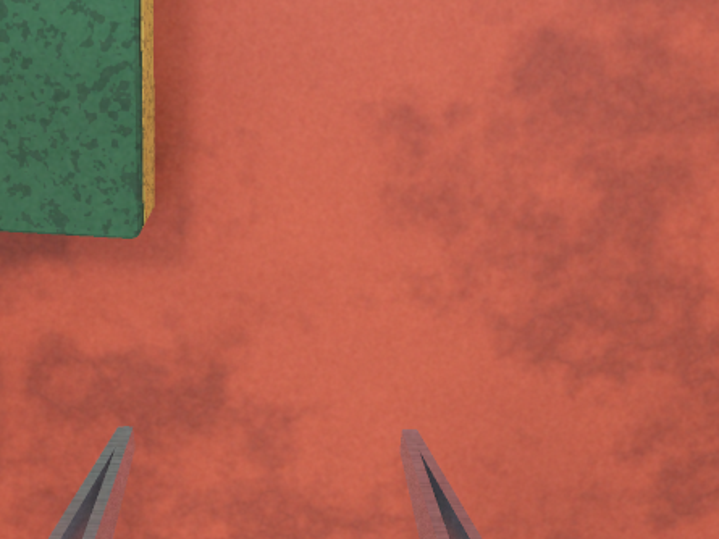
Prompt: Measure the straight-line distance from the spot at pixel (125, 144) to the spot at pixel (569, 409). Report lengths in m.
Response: Around 0.18 meters.

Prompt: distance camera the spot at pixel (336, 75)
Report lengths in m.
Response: Somewhere near 0.22 meters.

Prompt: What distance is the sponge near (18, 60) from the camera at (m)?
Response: The depth is 0.18 meters.

